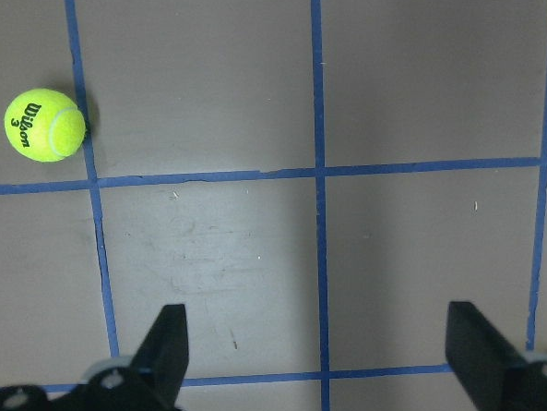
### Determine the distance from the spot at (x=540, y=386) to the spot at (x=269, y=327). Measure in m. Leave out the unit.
0.411

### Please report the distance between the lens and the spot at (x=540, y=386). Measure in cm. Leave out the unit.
9.2

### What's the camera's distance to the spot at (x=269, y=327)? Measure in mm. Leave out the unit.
486

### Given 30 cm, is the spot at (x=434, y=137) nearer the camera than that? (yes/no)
no

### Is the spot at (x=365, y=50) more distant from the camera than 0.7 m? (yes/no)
no

